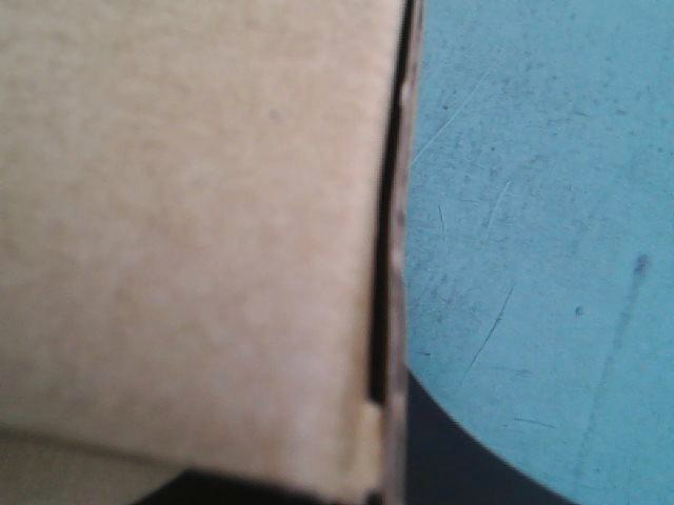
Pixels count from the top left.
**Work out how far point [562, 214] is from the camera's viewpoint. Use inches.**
9.9 inches.

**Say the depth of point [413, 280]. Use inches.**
9.7 inches.

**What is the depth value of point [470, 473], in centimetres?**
6.6 centimetres.

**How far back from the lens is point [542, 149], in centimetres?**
25.8 centimetres.

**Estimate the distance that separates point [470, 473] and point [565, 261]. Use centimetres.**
20.5 centimetres.

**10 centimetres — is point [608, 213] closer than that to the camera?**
Nope.

